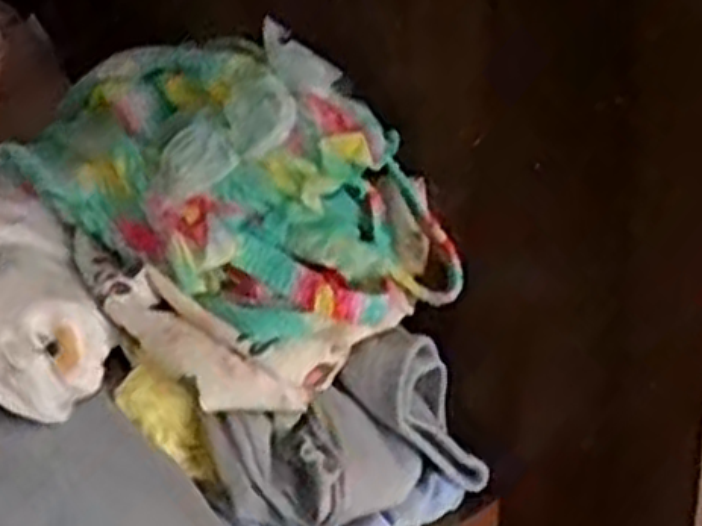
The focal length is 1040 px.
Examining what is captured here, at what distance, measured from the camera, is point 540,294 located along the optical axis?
1.824 ft

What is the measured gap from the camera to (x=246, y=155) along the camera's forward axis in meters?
0.464

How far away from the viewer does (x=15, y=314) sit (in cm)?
44.1

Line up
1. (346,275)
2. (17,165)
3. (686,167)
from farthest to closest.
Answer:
(17,165), (346,275), (686,167)

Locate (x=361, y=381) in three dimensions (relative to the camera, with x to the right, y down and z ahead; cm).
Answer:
(0.5, 5.4, 47.8)

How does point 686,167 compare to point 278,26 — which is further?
point 278,26

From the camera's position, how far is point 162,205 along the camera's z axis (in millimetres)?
466

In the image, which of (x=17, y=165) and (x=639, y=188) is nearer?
(x=639, y=188)

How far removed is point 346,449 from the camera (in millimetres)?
457

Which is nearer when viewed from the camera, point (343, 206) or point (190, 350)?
point (190, 350)

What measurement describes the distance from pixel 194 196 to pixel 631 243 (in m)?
0.200

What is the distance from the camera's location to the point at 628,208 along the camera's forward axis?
473mm

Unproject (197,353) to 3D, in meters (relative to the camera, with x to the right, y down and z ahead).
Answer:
(-0.066, 0.039, 0.443)

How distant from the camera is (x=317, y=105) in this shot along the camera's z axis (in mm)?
471

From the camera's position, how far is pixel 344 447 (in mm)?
457

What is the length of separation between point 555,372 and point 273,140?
0.684 ft

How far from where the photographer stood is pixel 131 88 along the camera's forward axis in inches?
20.24

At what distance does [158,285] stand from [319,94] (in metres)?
0.114

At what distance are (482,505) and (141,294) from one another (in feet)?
0.635

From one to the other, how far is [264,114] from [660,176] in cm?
17.3

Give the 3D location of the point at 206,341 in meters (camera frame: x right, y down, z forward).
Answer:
(-0.064, 0.035, 0.457)

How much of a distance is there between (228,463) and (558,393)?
0.202 meters

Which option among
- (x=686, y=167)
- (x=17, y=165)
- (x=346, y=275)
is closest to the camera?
(x=686, y=167)
